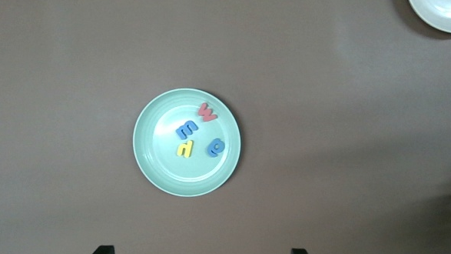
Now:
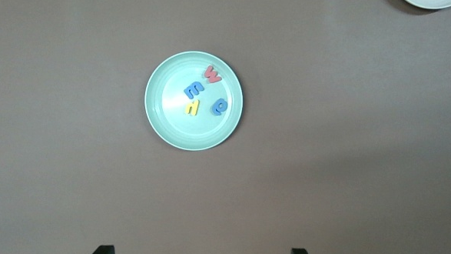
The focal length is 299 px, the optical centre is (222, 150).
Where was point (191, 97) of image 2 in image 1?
[184, 137]
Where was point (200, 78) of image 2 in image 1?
[193, 117]
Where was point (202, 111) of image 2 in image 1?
[196, 153]
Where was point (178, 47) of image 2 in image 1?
[169, 83]
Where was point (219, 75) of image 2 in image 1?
[214, 113]
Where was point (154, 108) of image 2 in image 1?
[144, 154]
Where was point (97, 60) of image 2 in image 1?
[83, 99]
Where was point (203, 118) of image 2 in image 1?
[198, 160]
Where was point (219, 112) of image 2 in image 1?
[215, 154]
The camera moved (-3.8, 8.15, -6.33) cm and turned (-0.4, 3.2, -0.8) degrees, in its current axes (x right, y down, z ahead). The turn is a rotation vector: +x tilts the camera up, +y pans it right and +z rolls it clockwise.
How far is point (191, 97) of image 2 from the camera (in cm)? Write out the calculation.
In image 1: (184, 137)
Lens distortion: small
Corrected for the turn = (184, 137) rotated by (0.4, -3.2, 0.8) degrees = (167, 134)
Parallax in y = 134 - 97 = 37 px
Pixels from centre = 134 - 150 = -16 px
Depth = (focal length * move down - pixels from centre * move ahead) / parallax = (299 * 8.15 - (-16) * (-6.33)) / 37 = (2436.85 - 101.28) / 37 = 2335.57 / 37 = 63.1 cm
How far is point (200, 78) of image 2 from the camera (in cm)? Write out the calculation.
In image 1: (193, 117)
Lens distortion: small
Corrected for the turn = (193, 117) rotated by (0.4, -3.2, 0.8) degrees = (176, 114)
Parallax in y = 114 - 78 = 36 px
Pixels from centre = 114 - 150 = -36 px
Depth = (focal length * move down - pixels from centre * move ahead) / parallax = (299 * 8.15 - (-36) * (-6.33)) / 36 = (2436.85 - 227.88) / 36 = 2208.97 / 36 = 61.4 cm
